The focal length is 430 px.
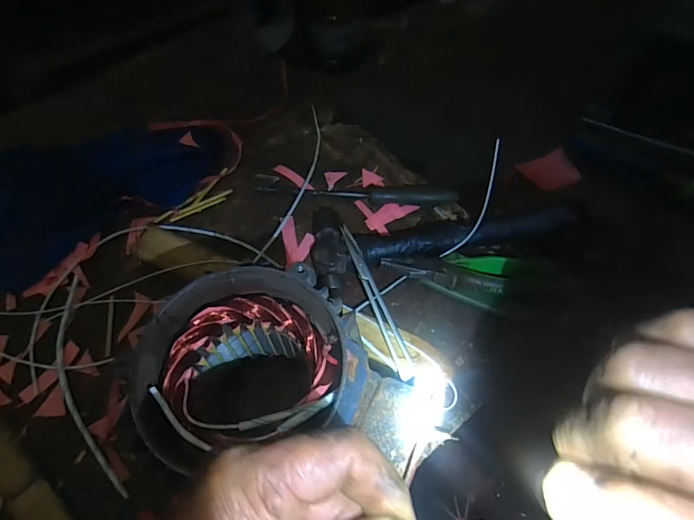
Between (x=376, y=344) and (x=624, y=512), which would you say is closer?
(x=624, y=512)

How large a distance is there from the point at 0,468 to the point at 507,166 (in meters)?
1.420

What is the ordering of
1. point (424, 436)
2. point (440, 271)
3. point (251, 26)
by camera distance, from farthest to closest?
point (251, 26) → point (440, 271) → point (424, 436)

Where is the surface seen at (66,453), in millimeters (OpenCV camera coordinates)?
(-257, 177, 382)

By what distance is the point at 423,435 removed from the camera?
39.9 centimetres

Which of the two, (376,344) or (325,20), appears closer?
(376,344)

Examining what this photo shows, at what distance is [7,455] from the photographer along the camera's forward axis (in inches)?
14.83

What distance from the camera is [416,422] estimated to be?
40.4 cm

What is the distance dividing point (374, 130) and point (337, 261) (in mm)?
1429

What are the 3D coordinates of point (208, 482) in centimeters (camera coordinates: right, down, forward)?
(-4.8, 7.7, 14.6)

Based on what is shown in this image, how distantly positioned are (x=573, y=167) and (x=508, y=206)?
214mm

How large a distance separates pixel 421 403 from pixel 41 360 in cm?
38.5

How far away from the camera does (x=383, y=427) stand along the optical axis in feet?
0.930

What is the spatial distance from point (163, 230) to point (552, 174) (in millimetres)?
1234

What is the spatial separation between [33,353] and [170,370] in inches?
9.92

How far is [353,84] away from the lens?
1.732 m

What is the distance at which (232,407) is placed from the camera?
403mm

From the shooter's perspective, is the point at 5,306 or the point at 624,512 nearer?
the point at 624,512

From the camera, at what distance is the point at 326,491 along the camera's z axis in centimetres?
15.5

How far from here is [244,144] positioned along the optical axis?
582 millimetres

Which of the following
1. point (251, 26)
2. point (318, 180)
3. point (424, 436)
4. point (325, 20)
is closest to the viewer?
point (424, 436)

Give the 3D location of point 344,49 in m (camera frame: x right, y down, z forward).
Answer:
(-0.012, -0.831, 1.679)

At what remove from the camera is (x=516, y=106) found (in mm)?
1511
